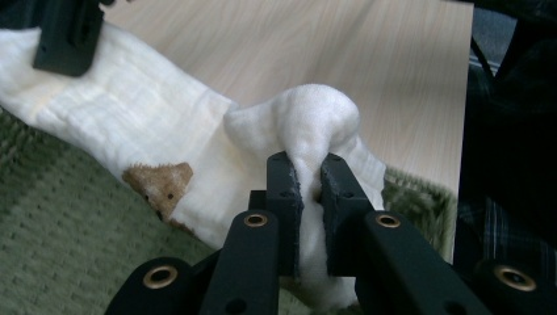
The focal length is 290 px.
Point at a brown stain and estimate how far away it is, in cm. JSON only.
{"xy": [159, 183], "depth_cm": 12.1}
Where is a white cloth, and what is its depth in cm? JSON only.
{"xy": [134, 112], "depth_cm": 15.0}
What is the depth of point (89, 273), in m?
0.251
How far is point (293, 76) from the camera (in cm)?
37.6
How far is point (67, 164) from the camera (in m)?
0.297
